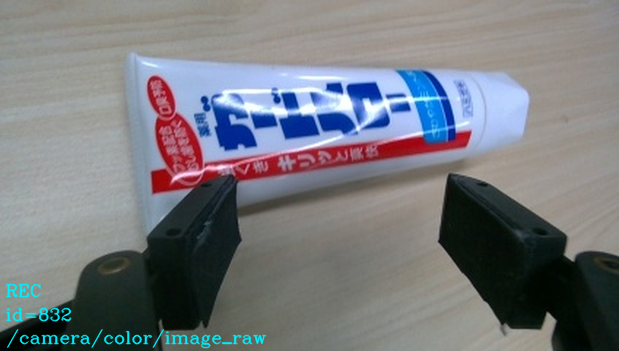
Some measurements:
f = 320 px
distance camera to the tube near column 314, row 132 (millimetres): 111
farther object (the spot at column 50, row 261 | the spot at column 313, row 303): spot at column 313, row 303
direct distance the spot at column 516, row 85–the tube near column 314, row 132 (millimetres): 95
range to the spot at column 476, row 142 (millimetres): 130
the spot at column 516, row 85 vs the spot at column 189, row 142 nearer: spot at column 189, row 142
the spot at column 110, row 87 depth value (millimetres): 117
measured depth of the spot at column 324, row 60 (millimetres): 151
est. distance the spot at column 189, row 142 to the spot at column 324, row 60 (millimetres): 79
